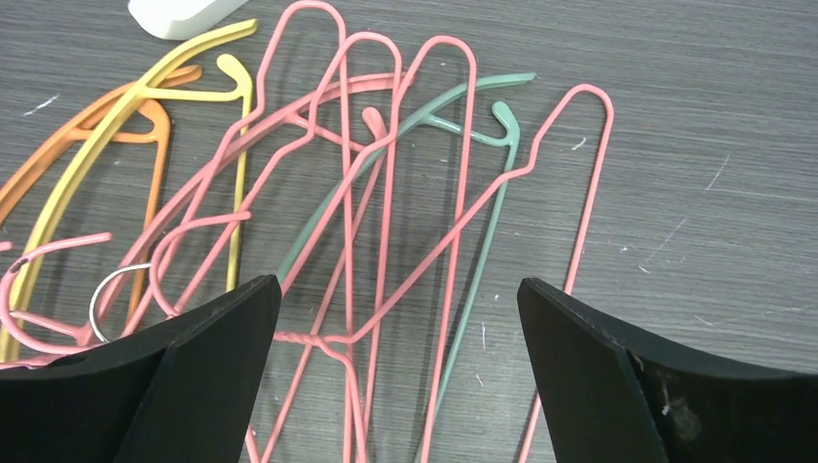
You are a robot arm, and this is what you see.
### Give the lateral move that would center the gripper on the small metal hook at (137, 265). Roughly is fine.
Left: 14 centimetres

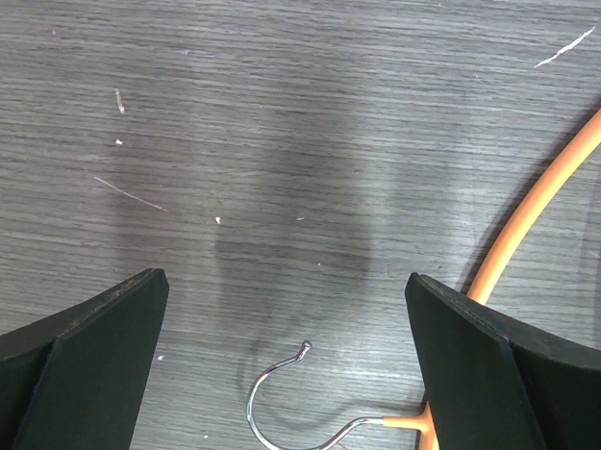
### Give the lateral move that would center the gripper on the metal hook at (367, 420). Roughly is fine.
Right: 4 centimetres

